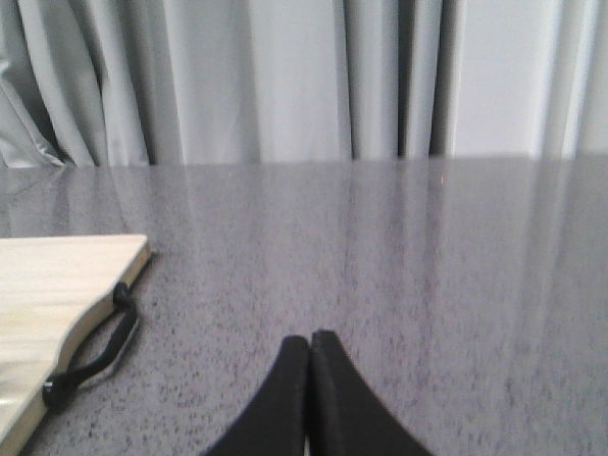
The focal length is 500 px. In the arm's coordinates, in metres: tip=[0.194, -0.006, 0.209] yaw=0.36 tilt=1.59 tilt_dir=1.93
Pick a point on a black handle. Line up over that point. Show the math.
Black handle: pixel (59, 387)
Going straight down, the gripper lands: below the picture
Offset right in the picture ≈ -0.131 m
Offset up in the picture ≈ 0.108 m
Picture right, in the arm's axes = (cos(yaw), sin(yaw)) = (cos(0.36), sin(0.36)) = (0.936, 0.352)
Picture up, in the arm's axes = (-sin(yaw), cos(yaw)) = (-0.352, 0.936)
Move = offset right × picture right + offset up × picture up = -0.131 × (0.936, 0.352) + 0.108 × (-0.352, 0.936) = (-0.161, 0.055) m
Goal = tip + move = (0.194, -0.006) + (-0.161, 0.055) = (0.033, 0.049) m
Length of the move = √((-0.161)² + 0.055²) = 0.170 m
Lined up to begin with (within 0.02 m)? 0.170 ≥ 0.02, so no
